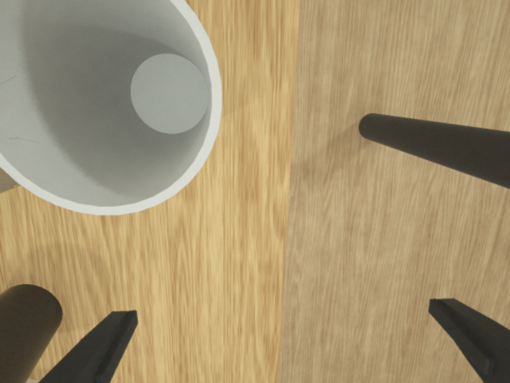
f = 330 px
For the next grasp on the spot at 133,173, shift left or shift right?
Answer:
Confirmed: left.
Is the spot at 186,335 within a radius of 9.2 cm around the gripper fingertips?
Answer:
no
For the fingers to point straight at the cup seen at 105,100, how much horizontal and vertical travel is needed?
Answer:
You'd go 8.3 cm left and 5.7 cm up.
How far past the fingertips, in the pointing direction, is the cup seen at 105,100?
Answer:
10.0 cm in the pointing direction.
